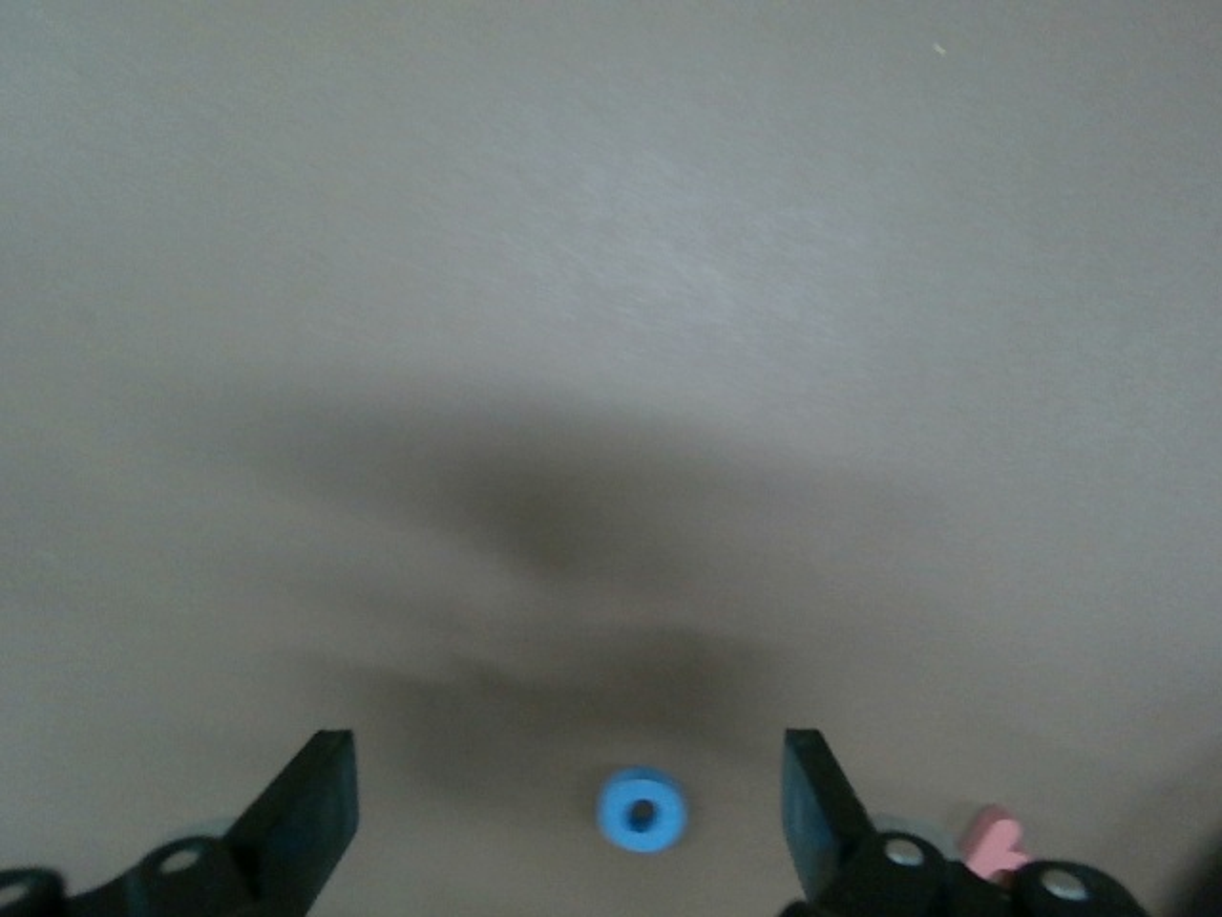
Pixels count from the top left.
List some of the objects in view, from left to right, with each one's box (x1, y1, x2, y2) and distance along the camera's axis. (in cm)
- blue ring: [598, 768, 687, 854], 22.6 cm
- pink plastic piece: [960, 806, 1031, 881], 22.6 cm

